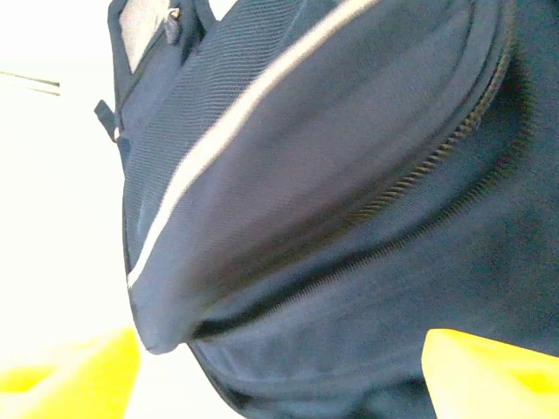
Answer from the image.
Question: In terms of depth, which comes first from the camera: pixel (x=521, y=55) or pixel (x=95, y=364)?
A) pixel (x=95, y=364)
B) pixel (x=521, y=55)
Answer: A

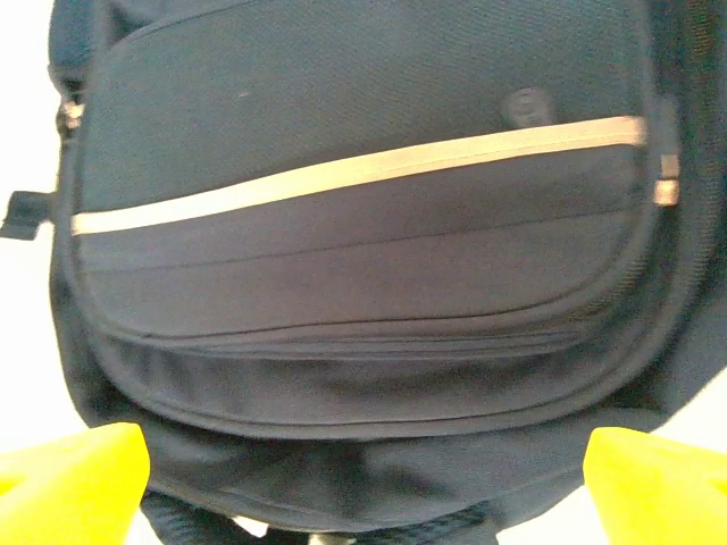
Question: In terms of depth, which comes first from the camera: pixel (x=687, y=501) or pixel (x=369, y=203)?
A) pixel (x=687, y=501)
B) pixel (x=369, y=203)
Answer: A

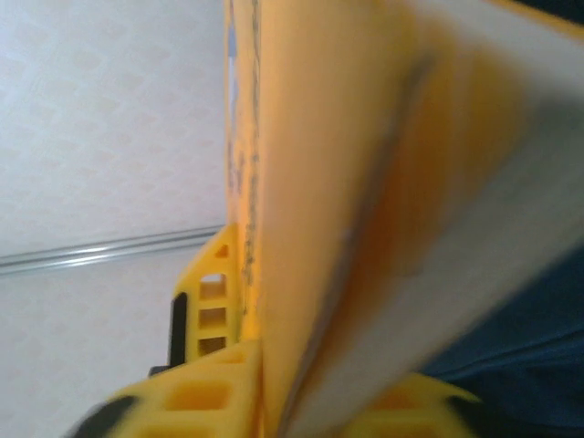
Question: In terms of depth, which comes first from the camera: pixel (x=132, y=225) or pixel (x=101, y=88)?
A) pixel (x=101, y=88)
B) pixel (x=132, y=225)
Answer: A

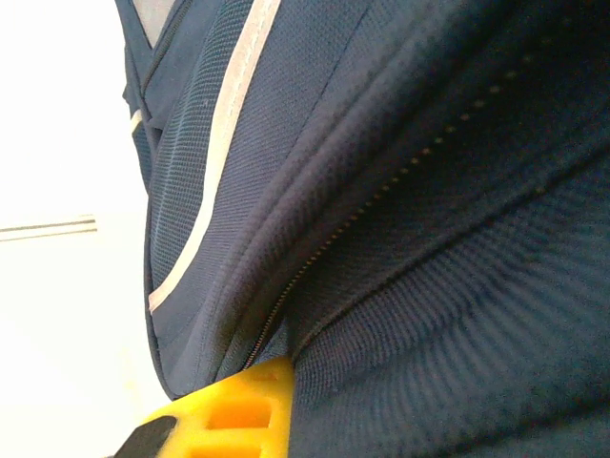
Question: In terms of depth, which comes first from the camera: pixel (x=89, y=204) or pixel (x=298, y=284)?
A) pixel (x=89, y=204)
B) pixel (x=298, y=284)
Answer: B

